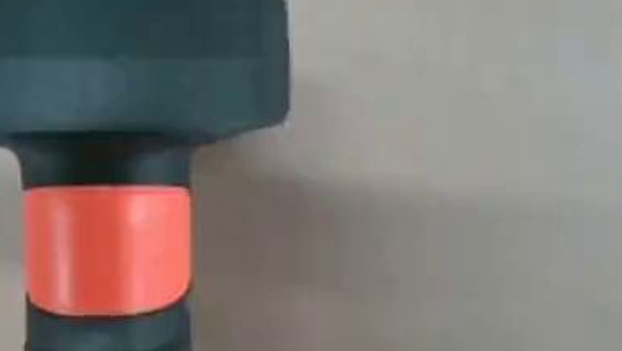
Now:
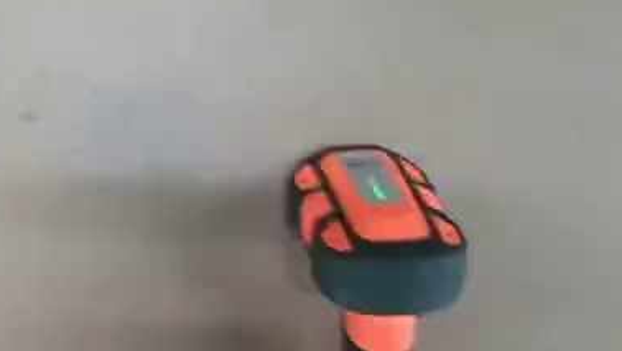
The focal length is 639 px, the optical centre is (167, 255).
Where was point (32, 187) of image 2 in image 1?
out of view
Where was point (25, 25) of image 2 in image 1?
out of view
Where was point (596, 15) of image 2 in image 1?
out of view
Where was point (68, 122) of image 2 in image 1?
out of view
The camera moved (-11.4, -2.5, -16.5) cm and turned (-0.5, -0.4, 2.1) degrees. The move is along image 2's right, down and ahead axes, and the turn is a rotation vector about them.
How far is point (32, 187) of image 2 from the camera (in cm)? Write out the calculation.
Same point in image 1: out of view, so can't triangulate
Depth ≈ 35.9 cm
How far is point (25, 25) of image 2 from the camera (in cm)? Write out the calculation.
Same point in image 1: out of view, so can't triangulate
Depth ≈ 34.1 cm
